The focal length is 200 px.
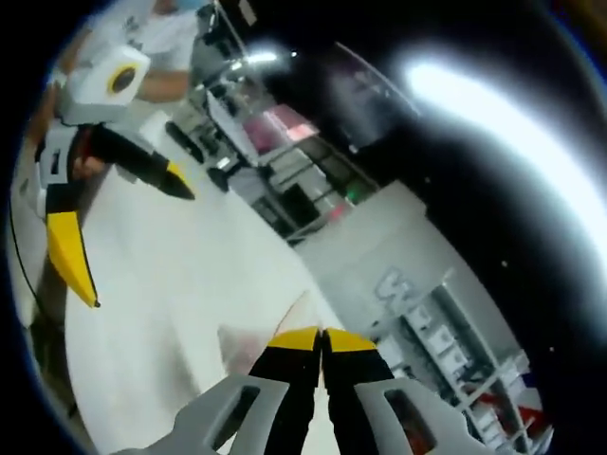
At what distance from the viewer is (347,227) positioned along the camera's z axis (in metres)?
2.982

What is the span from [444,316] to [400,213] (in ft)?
5.476

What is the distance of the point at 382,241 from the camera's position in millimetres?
2848

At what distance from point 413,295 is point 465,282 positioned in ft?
2.998

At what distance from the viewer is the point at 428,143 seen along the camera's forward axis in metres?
2.144

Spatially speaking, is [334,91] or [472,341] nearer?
[334,91]

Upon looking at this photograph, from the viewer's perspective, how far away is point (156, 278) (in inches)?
6.56

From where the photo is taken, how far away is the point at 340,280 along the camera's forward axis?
2804 millimetres

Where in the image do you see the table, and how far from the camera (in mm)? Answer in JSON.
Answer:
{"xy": [171, 284], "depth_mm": 184}

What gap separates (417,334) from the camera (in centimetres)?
179.4

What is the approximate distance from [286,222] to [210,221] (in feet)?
7.790

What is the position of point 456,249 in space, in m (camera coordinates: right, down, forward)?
(2.263, 0.214, 2.639)

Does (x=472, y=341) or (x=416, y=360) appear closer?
(x=472, y=341)

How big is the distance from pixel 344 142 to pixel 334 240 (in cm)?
235.3

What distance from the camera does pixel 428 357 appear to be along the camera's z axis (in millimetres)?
2037

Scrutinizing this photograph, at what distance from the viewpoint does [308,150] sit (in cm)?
450.0

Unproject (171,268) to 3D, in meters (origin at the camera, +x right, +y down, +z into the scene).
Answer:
(-0.175, 0.040, 0.199)

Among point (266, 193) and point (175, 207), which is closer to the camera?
point (175, 207)
